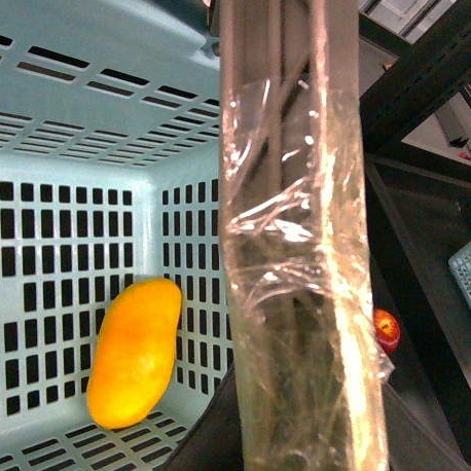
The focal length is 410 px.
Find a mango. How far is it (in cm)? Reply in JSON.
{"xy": [135, 353], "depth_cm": 30.1}
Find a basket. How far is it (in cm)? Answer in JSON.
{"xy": [48, 118], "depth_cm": 23.0}
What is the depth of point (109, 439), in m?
0.29
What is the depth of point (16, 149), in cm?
28.1
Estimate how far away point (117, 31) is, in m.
0.16
